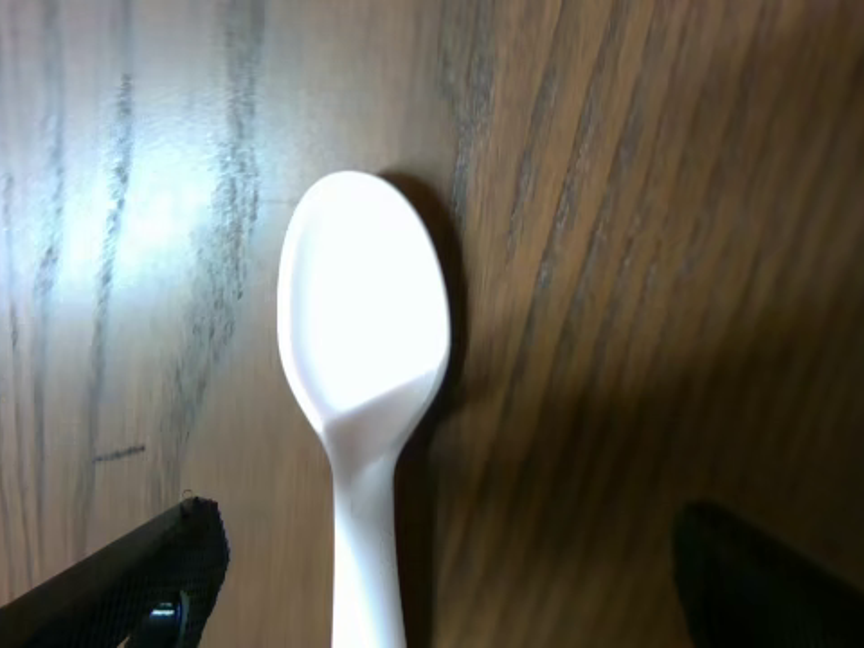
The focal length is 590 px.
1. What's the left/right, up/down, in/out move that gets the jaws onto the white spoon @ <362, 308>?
1 cm left, 3 cm up, 3 cm forward
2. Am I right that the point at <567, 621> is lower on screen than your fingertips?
yes
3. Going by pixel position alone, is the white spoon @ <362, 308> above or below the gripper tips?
above
